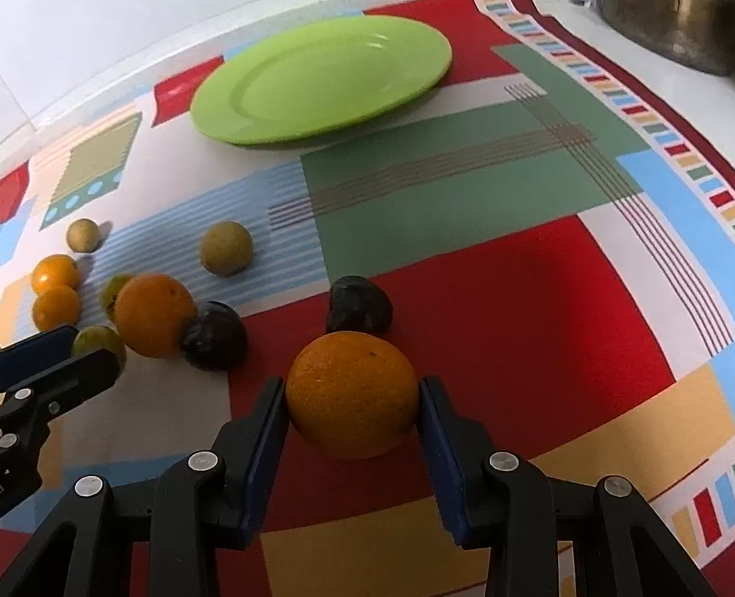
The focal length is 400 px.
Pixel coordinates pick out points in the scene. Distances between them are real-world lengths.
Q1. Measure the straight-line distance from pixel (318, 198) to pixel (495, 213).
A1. 9.6 centimetres

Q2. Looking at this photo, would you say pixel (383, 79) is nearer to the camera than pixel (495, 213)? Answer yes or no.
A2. no

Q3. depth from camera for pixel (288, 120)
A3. 25.4 centimetres

